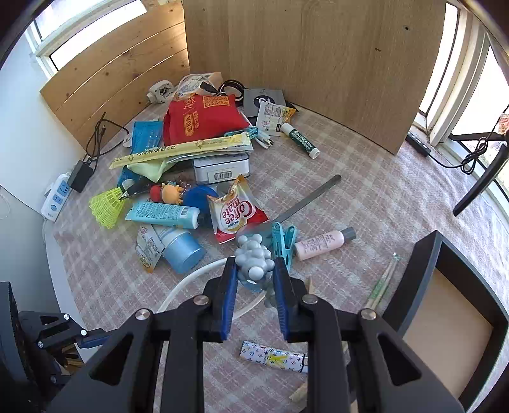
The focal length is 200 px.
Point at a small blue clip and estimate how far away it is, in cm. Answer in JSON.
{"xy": [283, 241], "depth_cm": 19.8}
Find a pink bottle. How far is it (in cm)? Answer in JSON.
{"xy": [320, 244], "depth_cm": 19.3}
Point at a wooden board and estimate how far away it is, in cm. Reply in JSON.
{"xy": [358, 63], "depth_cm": 19.0}
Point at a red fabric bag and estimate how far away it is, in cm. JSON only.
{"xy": [197, 118], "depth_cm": 22.5}
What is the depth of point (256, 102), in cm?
30.0
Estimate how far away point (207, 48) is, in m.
0.333
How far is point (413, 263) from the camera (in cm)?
17.0
